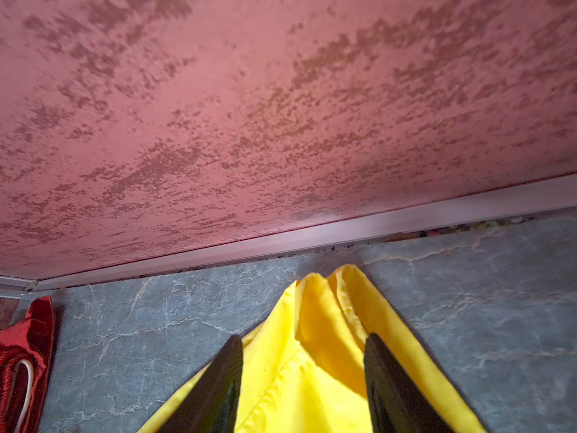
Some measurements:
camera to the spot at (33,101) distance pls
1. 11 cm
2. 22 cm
1. 11 cm

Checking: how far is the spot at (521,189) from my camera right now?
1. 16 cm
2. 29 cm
1. 16 cm

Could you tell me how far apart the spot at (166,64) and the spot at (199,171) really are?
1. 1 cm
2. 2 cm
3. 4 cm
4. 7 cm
4. 7 cm

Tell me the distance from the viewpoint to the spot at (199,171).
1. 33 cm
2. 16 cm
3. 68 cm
2. 16 cm

